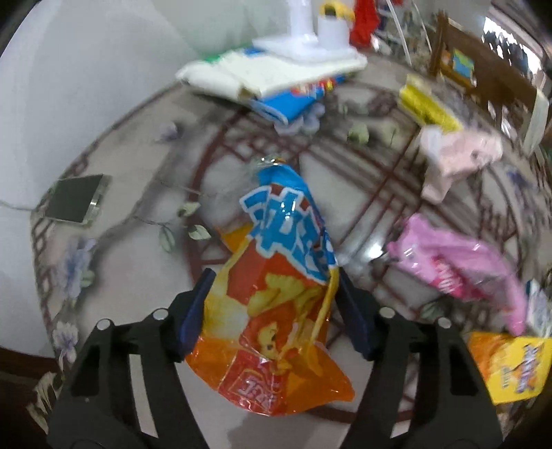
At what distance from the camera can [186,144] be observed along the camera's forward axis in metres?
0.23

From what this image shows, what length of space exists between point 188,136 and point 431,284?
288 millimetres

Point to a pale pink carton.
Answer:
[459, 155]

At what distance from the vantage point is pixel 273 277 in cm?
9.1

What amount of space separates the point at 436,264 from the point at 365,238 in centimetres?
6.4

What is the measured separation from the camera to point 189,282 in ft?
0.49

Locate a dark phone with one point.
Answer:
[74,201]

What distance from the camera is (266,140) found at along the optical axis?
0.22 m

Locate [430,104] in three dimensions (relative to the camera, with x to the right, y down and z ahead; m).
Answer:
(0.212, -0.152, 0.201)

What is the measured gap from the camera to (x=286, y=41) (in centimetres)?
31.0

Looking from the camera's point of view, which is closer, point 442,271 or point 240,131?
point 442,271

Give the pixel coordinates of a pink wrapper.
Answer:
(462, 266)

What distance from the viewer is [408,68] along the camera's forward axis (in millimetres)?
352

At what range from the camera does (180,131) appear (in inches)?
9.46

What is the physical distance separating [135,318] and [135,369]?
0.155 ft

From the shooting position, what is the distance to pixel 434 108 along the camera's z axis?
7.72 inches

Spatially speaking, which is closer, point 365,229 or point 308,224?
point 308,224

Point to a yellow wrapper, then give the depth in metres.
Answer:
(428, 104), 0.203 metres

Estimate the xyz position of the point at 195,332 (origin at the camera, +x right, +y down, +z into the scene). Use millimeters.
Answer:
(-35, 51, 79)

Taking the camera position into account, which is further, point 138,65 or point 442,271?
point 138,65

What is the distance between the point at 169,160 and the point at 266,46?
0.29 metres

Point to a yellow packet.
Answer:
[511,366]

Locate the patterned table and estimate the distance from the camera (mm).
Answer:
(131, 166), 219 mm
